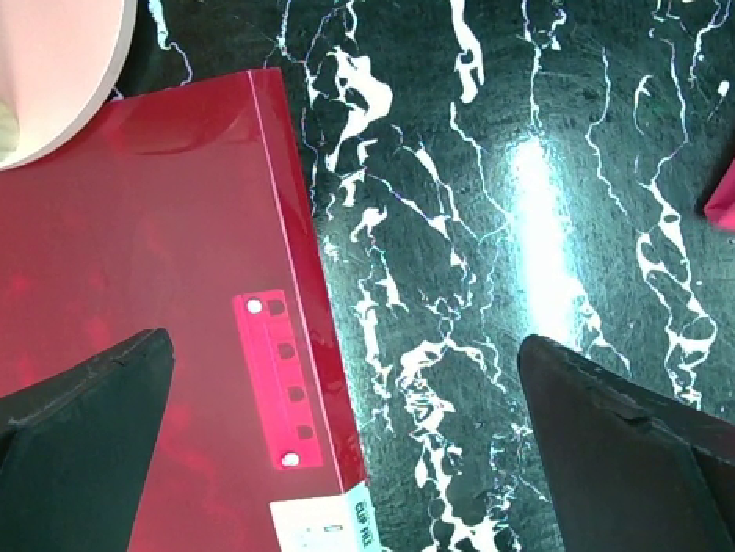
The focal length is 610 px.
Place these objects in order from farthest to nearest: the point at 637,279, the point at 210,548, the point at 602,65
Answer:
1. the point at 210,548
2. the point at 637,279
3. the point at 602,65

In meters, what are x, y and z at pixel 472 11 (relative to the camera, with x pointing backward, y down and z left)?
(-0.289, -0.125, -0.050)

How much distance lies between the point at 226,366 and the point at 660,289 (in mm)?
228

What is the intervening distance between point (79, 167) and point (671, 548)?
11.87 inches

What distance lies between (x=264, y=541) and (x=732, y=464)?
1.022 ft

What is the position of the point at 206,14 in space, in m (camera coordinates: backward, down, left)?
(-0.290, -0.126, 0.078)

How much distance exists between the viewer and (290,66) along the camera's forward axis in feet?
0.97

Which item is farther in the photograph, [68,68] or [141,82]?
[141,82]

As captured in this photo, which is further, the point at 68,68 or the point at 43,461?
the point at 68,68

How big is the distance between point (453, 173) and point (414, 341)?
89 millimetres

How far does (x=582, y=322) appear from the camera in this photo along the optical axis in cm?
32.1

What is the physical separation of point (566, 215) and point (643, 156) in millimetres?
46

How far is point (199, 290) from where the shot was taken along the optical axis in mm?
311

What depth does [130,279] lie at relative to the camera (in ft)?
1.03

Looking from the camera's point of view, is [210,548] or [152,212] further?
[210,548]

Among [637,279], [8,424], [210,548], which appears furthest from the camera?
[210,548]

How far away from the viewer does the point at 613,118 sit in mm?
298

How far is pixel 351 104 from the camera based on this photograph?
0.979 feet

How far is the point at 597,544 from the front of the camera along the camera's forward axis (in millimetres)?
108

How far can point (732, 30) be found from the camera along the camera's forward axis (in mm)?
289

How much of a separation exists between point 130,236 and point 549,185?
0.697ft

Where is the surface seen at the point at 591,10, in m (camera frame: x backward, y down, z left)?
(-0.288, -0.125, -0.106)

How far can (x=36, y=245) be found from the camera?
312mm
